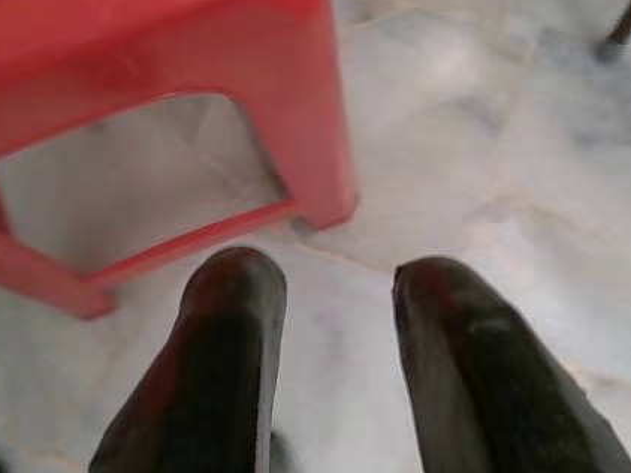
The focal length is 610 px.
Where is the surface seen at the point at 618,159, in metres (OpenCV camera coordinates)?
(0.327, -0.084, 0.652)

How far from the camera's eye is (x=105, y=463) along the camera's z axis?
0.207 feet

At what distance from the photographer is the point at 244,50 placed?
10.98 inches

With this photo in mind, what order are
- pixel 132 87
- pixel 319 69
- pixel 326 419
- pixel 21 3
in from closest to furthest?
pixel 21 3, pixel 132 87, pixel 319 69, pixel 326 419

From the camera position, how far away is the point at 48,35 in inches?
9.00

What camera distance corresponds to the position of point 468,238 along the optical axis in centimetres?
64.0

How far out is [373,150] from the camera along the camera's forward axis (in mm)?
656

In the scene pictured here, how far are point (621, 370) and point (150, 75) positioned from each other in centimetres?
56.3

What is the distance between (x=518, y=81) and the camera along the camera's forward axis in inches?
26.35

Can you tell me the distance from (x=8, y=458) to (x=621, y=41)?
804mm

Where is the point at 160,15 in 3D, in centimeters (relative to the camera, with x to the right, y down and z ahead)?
(-6.0, -8.6, 23.6)

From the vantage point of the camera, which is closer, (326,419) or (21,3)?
(21,3)

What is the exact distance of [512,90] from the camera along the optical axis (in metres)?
0.667

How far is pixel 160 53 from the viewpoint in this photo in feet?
0.841

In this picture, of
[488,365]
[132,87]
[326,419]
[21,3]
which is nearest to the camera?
[488,365]

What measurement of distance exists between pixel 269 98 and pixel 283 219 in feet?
1.023

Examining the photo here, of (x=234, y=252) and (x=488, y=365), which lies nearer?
(x=488, y=365)

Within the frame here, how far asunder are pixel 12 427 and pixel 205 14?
55.7 centimetres

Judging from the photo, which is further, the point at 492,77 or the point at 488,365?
the point at 492,77

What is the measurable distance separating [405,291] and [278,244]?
54.5 cm

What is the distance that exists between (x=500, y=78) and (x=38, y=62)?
0.546 metres

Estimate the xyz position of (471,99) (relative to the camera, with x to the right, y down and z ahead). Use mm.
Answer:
(172, -151, 666)

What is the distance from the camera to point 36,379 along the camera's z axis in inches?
25.13
